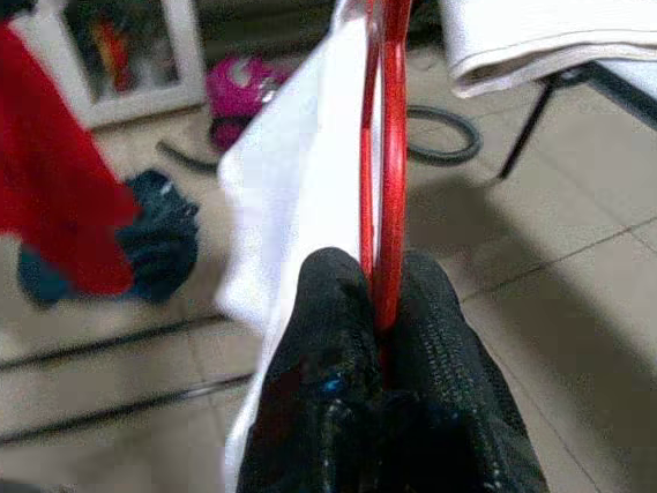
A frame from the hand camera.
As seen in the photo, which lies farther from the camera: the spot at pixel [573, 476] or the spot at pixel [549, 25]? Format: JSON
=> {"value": "spot at pixel [573, 476]"}
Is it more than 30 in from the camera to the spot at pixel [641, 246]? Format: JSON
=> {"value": true}
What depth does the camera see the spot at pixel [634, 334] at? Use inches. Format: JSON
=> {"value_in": 37.2}
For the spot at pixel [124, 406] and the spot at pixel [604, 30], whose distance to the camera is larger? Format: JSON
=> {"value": "spot at pixel [124, 406]"}
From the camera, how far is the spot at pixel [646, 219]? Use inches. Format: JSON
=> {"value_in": 44.5}
